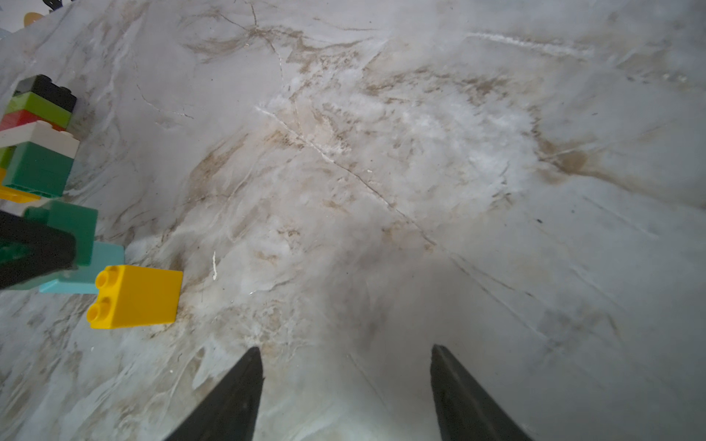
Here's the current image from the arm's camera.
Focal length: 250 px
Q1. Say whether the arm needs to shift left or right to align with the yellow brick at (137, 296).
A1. Should be left.

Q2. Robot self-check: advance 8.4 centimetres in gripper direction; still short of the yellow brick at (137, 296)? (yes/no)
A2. no

